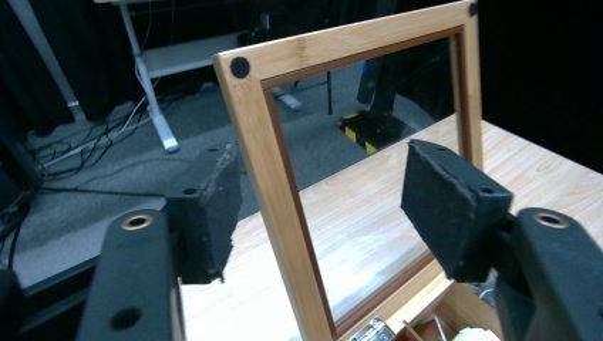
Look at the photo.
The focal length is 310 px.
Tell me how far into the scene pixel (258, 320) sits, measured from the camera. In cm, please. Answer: 32.2
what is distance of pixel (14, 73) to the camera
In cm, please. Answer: 146.8
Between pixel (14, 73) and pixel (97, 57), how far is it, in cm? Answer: 35.4
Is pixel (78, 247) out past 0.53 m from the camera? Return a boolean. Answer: true
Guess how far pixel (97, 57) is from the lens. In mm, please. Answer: 1630
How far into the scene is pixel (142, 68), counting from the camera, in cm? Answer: 158.7
